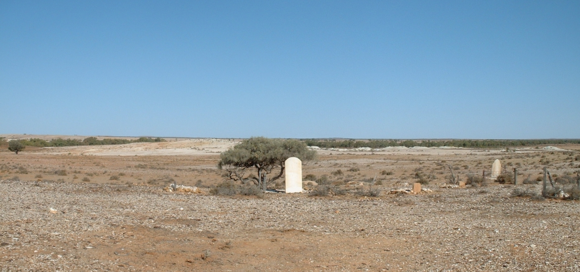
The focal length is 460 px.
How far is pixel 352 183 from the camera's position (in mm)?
26188

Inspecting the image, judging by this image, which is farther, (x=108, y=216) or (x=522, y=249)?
(x=108, y=216)

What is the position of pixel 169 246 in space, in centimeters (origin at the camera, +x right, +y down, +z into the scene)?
(-225, 206, 865)

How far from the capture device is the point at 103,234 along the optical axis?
947cm

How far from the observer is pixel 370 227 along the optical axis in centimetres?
1113

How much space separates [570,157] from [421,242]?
152 ft

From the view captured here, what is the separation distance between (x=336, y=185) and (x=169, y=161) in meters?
43.5

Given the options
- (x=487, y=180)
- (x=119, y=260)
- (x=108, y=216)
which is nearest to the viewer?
(x=119, y=260)

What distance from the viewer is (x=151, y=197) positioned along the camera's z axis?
16.5 m

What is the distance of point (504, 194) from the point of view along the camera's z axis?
60.0ft

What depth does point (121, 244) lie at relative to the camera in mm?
8688

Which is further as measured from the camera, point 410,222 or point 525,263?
point 410,222

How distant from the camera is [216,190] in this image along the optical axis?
738 inches

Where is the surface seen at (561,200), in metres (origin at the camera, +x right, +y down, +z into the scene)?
(9.27, 2.21, 15.81)

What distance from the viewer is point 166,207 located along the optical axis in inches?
540

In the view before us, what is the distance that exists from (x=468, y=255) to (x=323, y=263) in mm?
2634

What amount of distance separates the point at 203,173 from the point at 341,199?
2613cm

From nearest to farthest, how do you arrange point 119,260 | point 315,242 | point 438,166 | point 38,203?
point 119,260 < point 315,242 < point 38,203 < point 438,166

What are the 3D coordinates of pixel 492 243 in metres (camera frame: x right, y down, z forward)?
(4.01, 2.13, 9.19)

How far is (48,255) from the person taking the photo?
756 centimetres

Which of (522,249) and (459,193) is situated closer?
(522,249)

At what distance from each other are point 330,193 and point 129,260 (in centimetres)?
1196

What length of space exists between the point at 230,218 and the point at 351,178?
22.4 m
